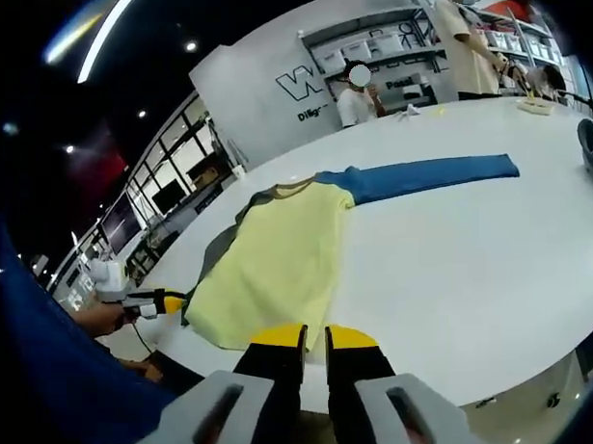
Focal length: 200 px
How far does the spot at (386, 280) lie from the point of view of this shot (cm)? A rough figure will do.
18 cm, roughly.
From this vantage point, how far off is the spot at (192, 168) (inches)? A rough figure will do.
Estimated at 149 in.
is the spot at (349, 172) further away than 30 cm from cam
yes
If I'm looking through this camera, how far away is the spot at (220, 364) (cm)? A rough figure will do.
The camera is 18 cm from the spot at (220, 364).
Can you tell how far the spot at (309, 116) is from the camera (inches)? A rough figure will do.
102 in or so.
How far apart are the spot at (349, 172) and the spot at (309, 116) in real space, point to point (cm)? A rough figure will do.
About 258 cm.
